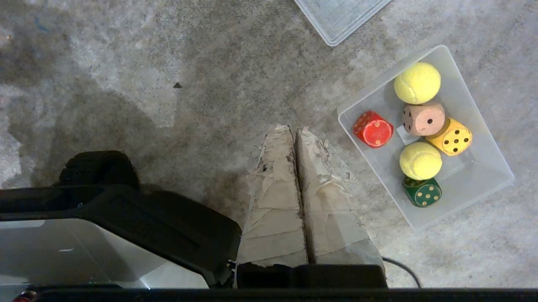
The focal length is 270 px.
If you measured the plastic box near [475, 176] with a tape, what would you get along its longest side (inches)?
My estimate is 10.5 inches.
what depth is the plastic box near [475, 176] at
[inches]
About 18.7 inches from the camera.
